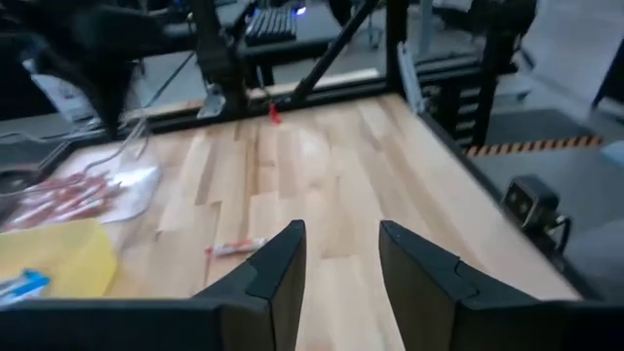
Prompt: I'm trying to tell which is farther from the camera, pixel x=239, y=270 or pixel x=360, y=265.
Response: Pixel x=360, y=265

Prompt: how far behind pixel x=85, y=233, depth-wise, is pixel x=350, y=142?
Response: Roughly 18.3 cm

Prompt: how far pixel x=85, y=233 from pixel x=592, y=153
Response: Roughly 241.1 cm

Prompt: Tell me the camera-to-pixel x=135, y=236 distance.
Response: Roughly 43.4 cm

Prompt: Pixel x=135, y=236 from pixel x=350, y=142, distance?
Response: Roughly 36.6 cm

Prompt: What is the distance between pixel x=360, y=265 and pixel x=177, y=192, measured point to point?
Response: Roughly 32.1 cm

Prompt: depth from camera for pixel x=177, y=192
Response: Roughly 50.5 cm

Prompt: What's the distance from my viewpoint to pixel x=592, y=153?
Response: Roughly 183.5 cm

